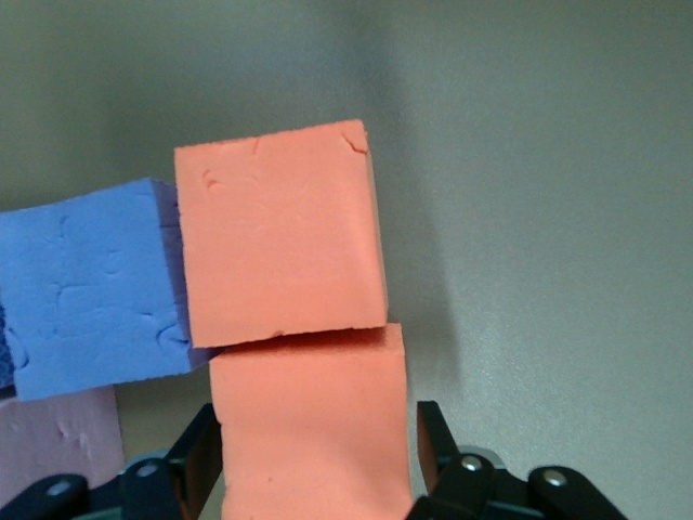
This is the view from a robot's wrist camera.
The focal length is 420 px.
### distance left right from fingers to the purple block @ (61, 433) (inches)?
4.0 left

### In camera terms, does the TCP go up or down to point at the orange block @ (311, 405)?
up

